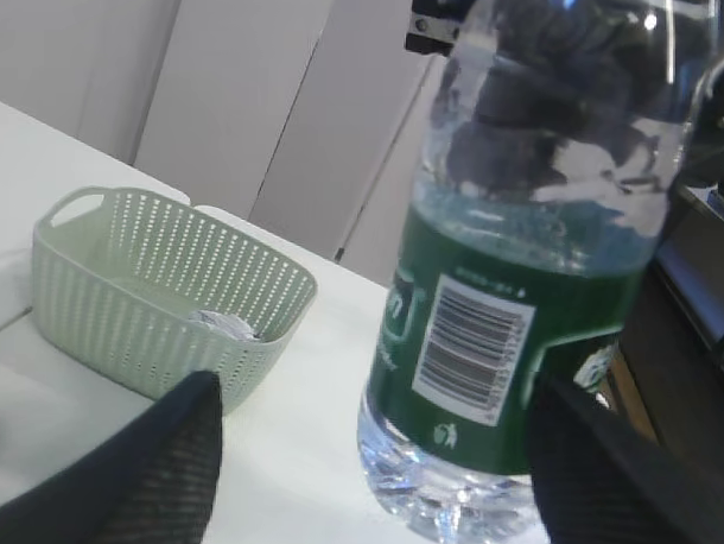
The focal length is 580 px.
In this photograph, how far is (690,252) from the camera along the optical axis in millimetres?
3820

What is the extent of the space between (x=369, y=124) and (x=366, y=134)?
36mm

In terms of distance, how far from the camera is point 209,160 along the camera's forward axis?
6.418 feet

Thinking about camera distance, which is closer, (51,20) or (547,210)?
(547,210)

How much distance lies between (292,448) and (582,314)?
41.0 cm

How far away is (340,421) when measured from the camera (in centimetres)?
54.7

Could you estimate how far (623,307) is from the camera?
130 millimetres

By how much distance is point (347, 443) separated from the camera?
526 millimetres

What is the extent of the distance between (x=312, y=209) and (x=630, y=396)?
6.031ft

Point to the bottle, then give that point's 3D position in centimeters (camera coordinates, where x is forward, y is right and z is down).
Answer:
(507,301), at (12.2, 3.0, 0.6)

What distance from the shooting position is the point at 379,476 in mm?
156

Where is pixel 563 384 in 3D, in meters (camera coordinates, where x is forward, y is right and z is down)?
(0.109, 0.037, 0.021)

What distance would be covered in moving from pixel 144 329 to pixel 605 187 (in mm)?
384

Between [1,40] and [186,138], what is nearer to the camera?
[1,40]

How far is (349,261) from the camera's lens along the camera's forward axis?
2042 millimetres

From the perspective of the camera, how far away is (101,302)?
1.418 ft

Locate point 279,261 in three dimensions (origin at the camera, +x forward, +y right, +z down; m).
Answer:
(0.565, -0.080, -0.010)
